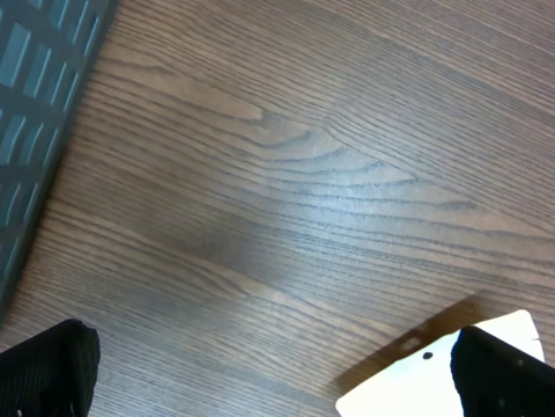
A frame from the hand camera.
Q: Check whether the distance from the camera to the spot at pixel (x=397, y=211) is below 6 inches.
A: No
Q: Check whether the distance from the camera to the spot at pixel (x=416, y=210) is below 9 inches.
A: No
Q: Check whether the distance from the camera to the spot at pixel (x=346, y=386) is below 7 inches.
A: No
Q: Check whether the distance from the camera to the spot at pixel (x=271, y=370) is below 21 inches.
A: Yes
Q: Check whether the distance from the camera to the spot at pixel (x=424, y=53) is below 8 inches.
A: No
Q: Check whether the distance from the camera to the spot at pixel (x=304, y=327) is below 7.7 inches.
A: No
